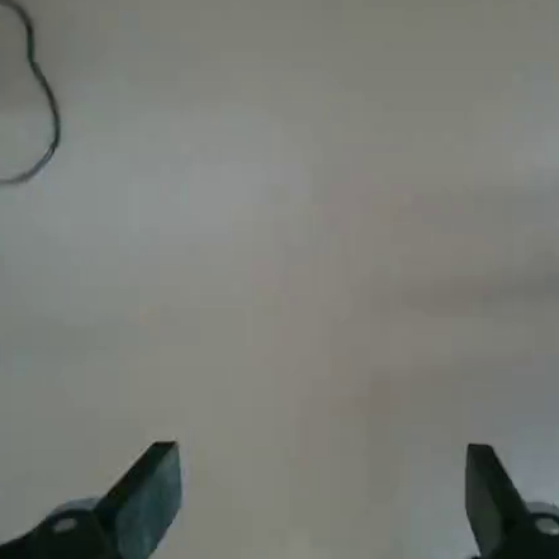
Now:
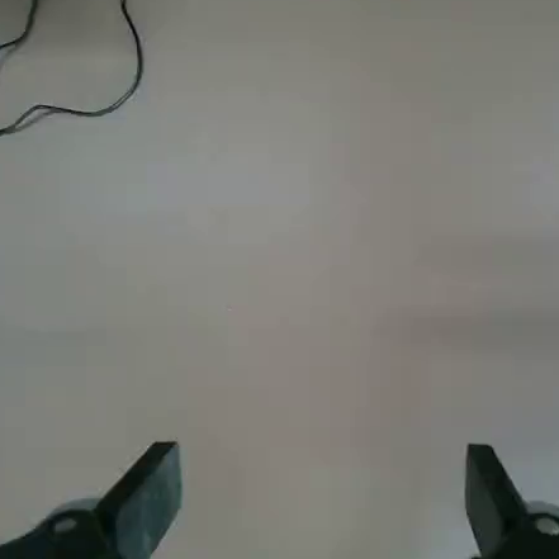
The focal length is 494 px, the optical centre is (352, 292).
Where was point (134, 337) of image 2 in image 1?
[81, 417]
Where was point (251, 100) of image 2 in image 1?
[186, 154]
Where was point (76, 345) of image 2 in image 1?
[18, 429]
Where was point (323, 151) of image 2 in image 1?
[271, 206]
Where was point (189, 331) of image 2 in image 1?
[140, 407]
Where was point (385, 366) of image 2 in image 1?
[357, 432]
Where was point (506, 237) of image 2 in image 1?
[479, 287]
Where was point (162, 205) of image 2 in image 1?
[98, 275]
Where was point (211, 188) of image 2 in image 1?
[149, 253]
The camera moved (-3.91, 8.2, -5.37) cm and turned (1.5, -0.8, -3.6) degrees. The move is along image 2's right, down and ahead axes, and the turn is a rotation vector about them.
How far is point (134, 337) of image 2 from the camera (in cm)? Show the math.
Same point in image 1: (81, 417)
Lens distortion: small
Without the rotation = (81, 417) rotated by (-1.5, 0.8, 3.6) degrees = (80, 413)
Disparity in y = 413 - 337 = 76 px
Pixels from centre = 413 - 292 = 121 px
Depth = (focal length * move down - pixels from centre * move ahead) / disparity = (494 * 8.2 - 121 * (-5.37)) / 76 = (4050.8 - (-649.77)) / 76 = 4700.57 / 76 = 61.8 cm
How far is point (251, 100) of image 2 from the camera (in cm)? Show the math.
Same point in image 1: (186, 154)
Lens distortion: small
Without the rotation = (186, 154) rotated by (-1.5, 0.8, 3.6) degrees = (203, 159)
Disparity in y = 159 - 100 = 59 px
Pixels from centre = 159 - 292 = -133 px
Depth = (focal length * move down - pixels from centre * move ahead) / disparity = (494 * 8.2 - (-133) * (-5.37)) / 59 = (4050.8 - 714.21) / 59 = 3336.59 / 59 = 56.6 cm
